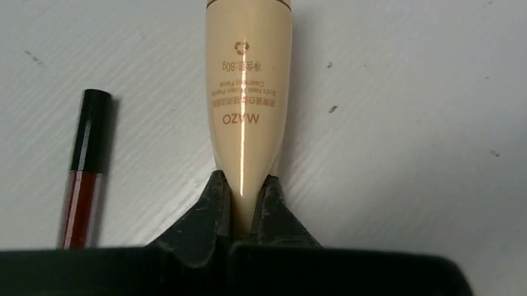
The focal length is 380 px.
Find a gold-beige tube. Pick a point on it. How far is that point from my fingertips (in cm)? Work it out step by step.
Where the fingertips would meet: at (250, 183), depth ≈ 14.9 cm
Gold-beige tube: at (244, 91), depth ≈ 12.9 cm
Ahead = object depth − fingertip depth = 12.9 − 14.9 = -2.0 cm
Right of the fingertips ≈ -0.1 cm
Down from the fingertips ≈ -3.4 cm
Total distance = √(ahead² + right² + down²) = √((-2.0)² + (-0.1)² + (-3.4)²) = 3.9 cm
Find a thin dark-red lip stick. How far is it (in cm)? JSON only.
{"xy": [85, 177], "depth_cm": 16.1}
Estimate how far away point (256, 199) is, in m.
0.124
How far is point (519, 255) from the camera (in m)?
0.150
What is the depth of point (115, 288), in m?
0.032
